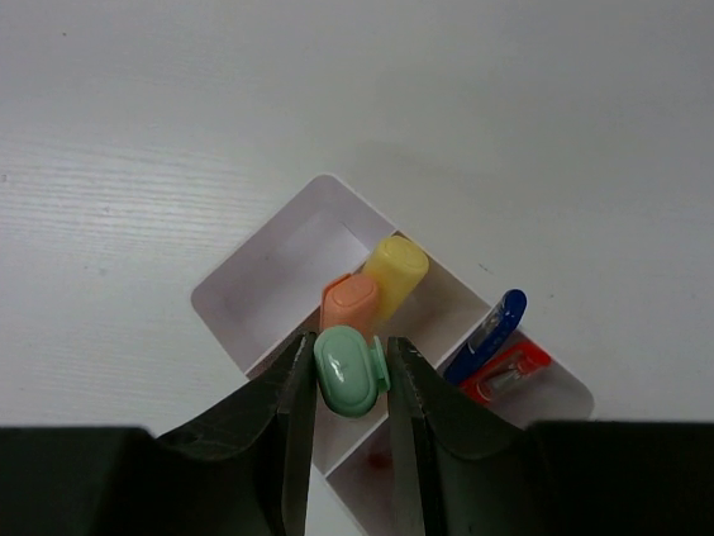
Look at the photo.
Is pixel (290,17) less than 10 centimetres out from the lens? No
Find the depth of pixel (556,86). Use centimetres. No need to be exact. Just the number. 33
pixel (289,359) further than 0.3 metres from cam No
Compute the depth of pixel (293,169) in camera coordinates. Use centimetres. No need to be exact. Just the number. 31
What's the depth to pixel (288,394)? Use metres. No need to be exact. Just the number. 0.10
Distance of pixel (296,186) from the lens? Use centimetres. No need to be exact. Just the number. 31
